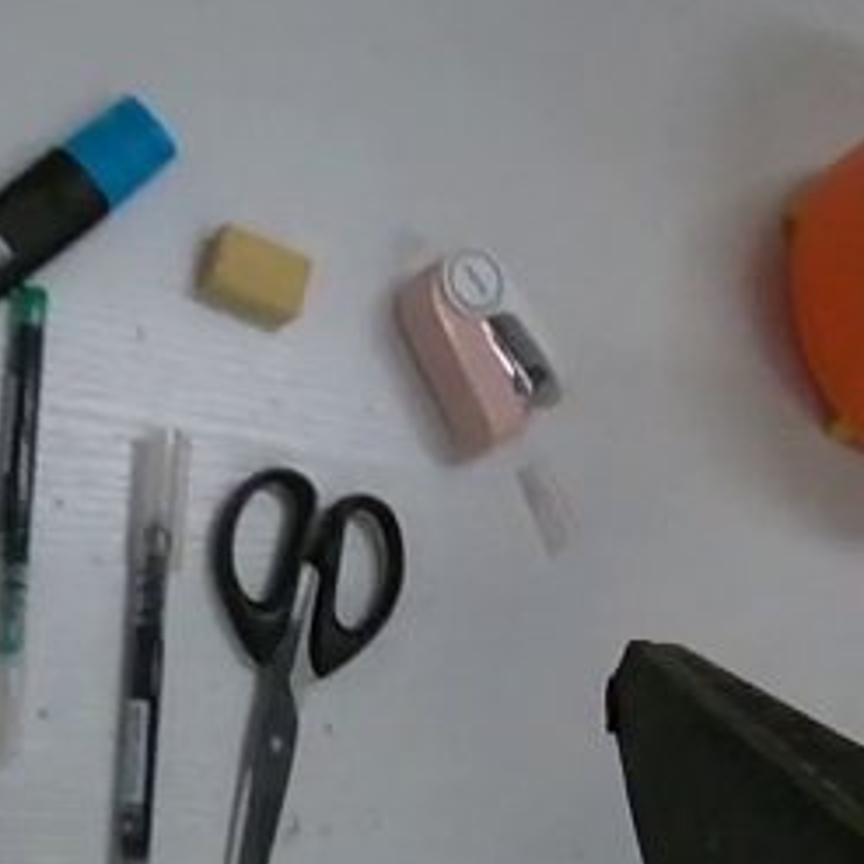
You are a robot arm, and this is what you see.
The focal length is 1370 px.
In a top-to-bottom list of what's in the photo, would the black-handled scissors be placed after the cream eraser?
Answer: Yes
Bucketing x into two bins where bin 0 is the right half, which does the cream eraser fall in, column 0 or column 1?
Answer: Column 1
